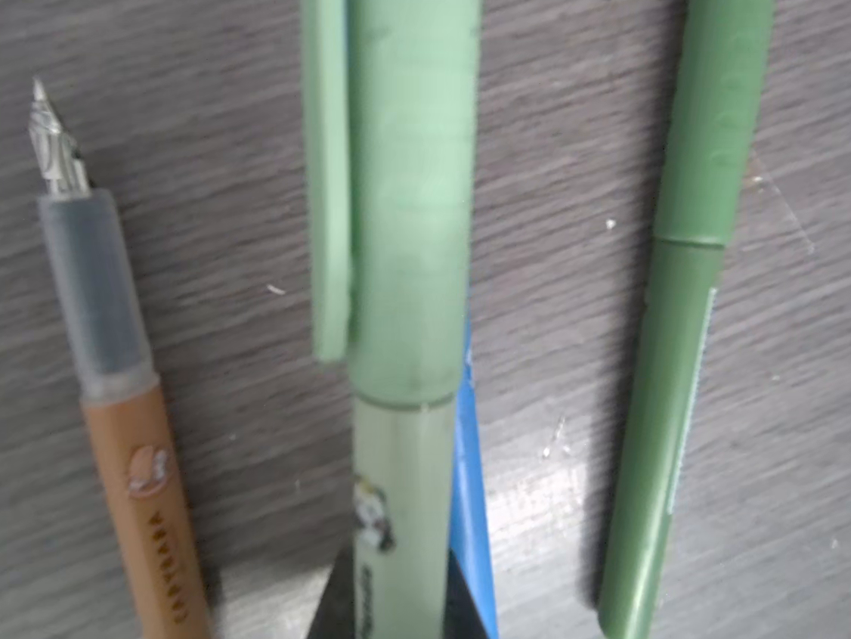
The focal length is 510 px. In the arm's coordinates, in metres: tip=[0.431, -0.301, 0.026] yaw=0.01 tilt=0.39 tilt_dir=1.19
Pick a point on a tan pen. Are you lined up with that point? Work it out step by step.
Tan pen: at (123, 404)
Where the gripper would land: (386, 583)
Offset right in the image ≈ -0.044 m
Offset up in the image ≈ 0.035 m
Image right, in the arm's axes = (cos(yaw), sin(yaw)) = (cos(0.01), sin(0.01)) = (1.000, 0.010)
Image up, in the arm's axes = (-sin(yaw), cos(yaw)) = (-0.010, 1.000)
Move = offset right × image right + offset up × image up = -0.044 × (1.000, 0.010) + 0.035 × (-0.010, 1.000) = (-0.044, 0.035) m
Target = tip + move = (0.431, -0.301) + (-0.044, 0.035) = (0.387, -0.266) m
Length of the move = √((-0.044)² + 0.035²) = 0.056 m
Lined up (within 0.02 m)? 0.056 ≥ 0.02, so no
